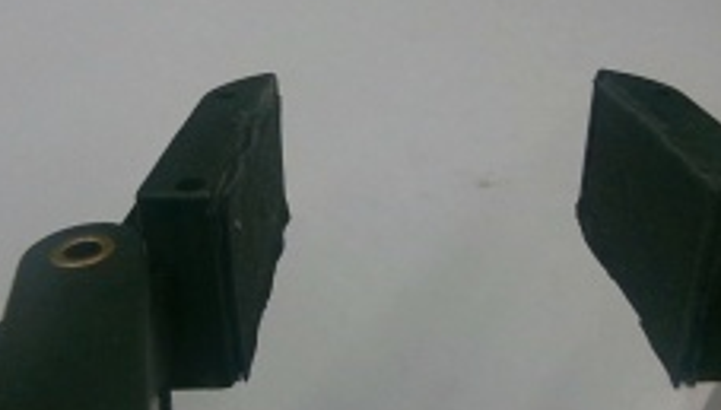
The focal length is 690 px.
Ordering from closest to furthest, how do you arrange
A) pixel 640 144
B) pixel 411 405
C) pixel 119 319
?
pixel 119 319 → pixel 640 144 → pixel 411 405

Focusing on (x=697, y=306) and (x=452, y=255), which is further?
(x=452, y=255)

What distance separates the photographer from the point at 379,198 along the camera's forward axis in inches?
8.78

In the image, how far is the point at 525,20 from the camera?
286mm

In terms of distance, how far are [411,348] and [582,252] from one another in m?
0.062

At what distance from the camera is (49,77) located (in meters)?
0.263

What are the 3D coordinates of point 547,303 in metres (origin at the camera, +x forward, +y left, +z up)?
(0.197, -0.054, -0.028)

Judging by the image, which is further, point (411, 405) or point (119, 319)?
point (411, 405)

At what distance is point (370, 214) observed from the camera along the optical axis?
21.9 cm

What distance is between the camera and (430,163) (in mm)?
233

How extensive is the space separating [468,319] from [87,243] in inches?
5.29

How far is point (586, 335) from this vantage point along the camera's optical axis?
0.191m

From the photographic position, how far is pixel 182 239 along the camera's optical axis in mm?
78

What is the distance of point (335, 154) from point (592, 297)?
0.095 metres

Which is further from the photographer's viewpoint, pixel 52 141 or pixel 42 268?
pixel 52 141

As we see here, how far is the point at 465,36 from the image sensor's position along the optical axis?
0.279m

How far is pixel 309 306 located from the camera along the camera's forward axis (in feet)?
0.650

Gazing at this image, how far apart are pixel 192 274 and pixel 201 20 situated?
229 millimetres

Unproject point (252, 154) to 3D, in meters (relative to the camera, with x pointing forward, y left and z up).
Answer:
(0.090, 0.014, 0.007)

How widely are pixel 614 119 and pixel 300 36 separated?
0.202 meters

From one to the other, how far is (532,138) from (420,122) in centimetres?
4.0

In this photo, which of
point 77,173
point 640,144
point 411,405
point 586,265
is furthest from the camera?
point 77,173

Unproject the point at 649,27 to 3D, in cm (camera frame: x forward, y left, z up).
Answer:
(28.3, -12.3, 7.6)
